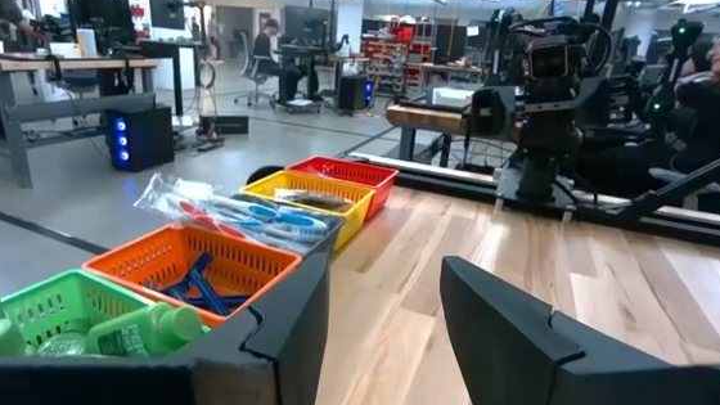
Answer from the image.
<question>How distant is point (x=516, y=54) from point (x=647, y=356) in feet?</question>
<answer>around 1.9 feet</answer>
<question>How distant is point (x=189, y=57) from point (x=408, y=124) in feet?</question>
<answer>around 11.9 feet</answer>
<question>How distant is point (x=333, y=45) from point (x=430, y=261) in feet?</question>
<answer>around 15.8 feet</answer>
